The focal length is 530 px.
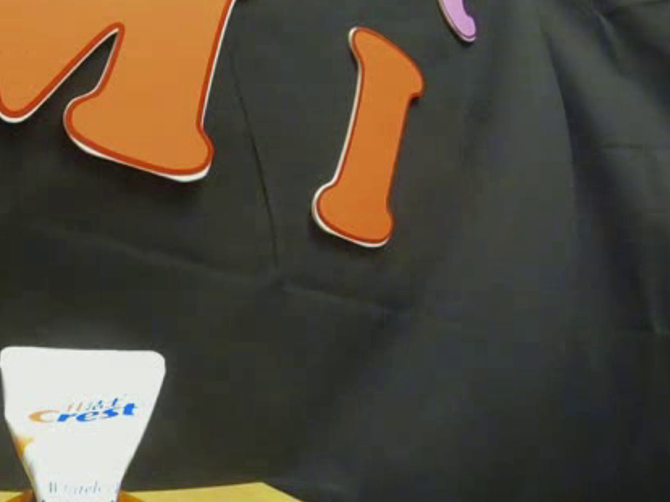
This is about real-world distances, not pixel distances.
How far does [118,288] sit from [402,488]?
528mm

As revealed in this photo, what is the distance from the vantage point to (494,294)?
864 mm

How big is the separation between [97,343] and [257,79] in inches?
15.07

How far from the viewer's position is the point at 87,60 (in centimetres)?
41.2

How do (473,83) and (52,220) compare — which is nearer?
(52,220)

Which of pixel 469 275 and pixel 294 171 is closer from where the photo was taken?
pixel 294 171

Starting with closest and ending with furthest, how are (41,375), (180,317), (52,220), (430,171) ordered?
(41,375) < (52,220) < (180,317) < (430,171)

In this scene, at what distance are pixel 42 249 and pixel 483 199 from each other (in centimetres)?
79.4

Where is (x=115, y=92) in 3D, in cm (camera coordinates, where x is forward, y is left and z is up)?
(43.9, 19.6, 17.5)

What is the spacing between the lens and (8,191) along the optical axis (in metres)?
0.381

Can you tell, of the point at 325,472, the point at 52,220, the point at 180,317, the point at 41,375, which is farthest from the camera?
the point at 325,472

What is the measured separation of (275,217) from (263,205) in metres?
0.023

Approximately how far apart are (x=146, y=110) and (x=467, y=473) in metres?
0.681

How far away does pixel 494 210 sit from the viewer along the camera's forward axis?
94.6 centimetres

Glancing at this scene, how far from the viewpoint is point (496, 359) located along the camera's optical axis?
78.3cm

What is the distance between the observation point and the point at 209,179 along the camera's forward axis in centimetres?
54.6

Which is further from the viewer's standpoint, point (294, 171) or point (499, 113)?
point (499, 113)

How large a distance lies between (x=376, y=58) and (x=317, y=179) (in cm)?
24.4

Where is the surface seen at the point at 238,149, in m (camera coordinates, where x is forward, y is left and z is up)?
(0.572, 0.105, 0.130)

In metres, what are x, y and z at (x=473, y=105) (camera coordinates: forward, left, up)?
(0.973, -0.301, 0.306)

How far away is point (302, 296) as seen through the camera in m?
0.677

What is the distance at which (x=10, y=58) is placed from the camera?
0.355m

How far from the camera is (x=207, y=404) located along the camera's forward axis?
0.594 meters
